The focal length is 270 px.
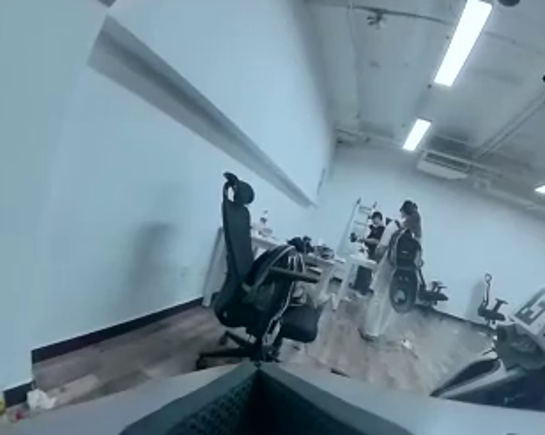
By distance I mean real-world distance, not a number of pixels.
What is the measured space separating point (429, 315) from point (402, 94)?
12.761ft

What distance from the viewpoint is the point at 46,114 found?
0.64m

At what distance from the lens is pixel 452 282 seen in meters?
4.57

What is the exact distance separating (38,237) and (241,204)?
3.678ft

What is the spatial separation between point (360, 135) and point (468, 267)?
3318mm

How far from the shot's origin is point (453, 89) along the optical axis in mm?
3141

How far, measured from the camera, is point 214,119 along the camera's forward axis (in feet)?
5.83

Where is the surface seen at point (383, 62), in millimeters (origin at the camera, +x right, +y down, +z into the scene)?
(1456, -2029, 3159)

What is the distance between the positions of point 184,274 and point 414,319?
386.2cm

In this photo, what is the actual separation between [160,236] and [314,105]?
2.69m

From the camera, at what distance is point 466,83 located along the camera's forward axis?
2939mm

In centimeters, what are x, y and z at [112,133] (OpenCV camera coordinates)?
(-72.5, -39.6, 108.3)

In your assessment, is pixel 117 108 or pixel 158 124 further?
pixel 158 124

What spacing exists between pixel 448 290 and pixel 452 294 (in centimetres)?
10.3

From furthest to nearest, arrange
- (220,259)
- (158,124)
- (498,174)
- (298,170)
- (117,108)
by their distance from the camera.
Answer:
(498,174), (298,170), (220,259), (158,124), (117,108)

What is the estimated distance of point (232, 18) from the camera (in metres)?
1.41

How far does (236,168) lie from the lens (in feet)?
7.54

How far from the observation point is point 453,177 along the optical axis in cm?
467.6

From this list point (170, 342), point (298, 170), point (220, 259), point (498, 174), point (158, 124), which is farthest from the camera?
point (498, 174)

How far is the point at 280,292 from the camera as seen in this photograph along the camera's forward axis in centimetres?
125.9

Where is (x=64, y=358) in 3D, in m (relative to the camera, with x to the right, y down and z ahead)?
(-1.018, 0.687, 0.995)

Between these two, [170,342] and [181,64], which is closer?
[181,64]

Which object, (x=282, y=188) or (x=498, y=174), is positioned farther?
(x=498, y=174)
